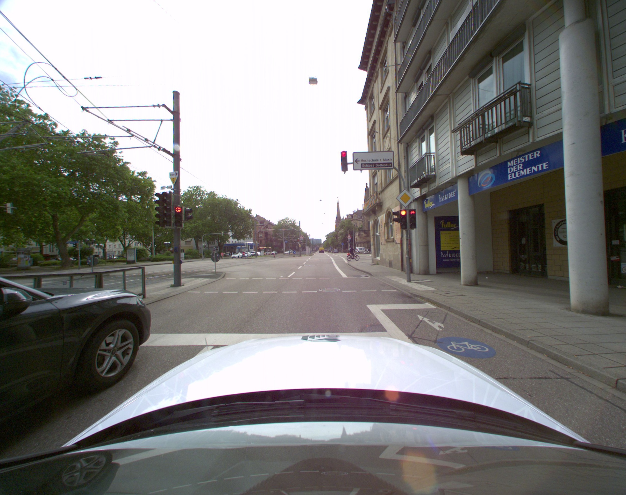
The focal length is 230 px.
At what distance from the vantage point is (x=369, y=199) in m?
20.0

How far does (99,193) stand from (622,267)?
135 feet

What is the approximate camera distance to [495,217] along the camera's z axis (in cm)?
1186

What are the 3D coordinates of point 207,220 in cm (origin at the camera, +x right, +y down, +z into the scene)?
(-3145, -728, 6690)

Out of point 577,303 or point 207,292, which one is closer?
point 577,303

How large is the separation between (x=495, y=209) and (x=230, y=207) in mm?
65796

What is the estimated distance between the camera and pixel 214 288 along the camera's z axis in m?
8.97

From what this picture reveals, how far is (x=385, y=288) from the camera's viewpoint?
27.8ft

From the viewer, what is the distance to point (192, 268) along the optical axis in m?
20.4

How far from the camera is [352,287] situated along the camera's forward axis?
8.91 meters

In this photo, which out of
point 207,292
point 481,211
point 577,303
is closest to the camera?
point 577,303

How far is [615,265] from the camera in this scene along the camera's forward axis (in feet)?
25.2

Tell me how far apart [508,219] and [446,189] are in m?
4.07

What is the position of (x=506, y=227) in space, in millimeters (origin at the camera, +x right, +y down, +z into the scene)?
(9053, -869, 11240)

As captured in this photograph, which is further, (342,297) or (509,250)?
(509,250)

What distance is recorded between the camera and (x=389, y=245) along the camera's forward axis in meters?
16.0

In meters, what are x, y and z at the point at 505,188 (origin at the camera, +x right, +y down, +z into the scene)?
(8.95, -2.72, 11.16)

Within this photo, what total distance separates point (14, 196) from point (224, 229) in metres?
43.9

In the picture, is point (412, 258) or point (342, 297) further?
point (412, 258)

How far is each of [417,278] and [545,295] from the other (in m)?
4.78

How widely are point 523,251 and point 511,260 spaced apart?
724mm

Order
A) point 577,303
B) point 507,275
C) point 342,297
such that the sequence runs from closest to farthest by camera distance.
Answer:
point 577,303 < point 342,297 < point 507,275

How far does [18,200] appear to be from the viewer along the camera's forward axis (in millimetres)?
27107
